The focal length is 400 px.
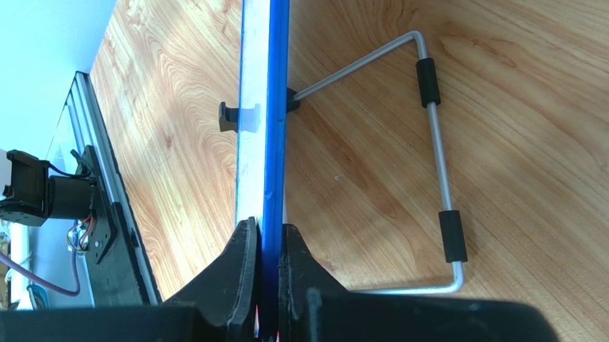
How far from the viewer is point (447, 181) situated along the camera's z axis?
8.71 inches

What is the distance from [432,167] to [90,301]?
52.8 centimetres

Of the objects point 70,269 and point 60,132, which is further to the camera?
point 60,132

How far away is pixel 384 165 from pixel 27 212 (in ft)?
1.534

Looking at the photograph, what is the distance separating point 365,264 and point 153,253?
0.946ft

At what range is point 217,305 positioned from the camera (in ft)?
0.248

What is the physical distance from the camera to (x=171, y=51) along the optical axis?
0.474m

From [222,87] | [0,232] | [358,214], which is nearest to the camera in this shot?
[358,214]

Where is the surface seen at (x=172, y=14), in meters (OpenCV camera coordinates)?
(-0.164, -0.194, 0.483)

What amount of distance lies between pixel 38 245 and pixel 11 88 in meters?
0.323

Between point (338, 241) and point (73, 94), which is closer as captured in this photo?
point (338, 241)

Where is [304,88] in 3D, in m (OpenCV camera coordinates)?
(-0.001, -0.063, 0.307)

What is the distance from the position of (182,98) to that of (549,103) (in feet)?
1.164

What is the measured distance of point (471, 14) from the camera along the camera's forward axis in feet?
0.745

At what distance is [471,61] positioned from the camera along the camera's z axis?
0.732ft

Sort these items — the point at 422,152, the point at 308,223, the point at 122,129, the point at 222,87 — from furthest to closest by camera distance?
the point at 122,129, the point at 222,87, the point at 308,223, the point at 422,152

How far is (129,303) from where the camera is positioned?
0.457 m

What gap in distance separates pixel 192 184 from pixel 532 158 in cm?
30.2

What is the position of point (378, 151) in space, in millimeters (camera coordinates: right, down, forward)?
(46, -12, 254)

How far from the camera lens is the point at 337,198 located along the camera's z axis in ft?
0.889

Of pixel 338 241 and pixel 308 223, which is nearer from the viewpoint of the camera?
pixel 338 241

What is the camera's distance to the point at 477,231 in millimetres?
208

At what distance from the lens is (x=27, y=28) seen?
24.49 inches
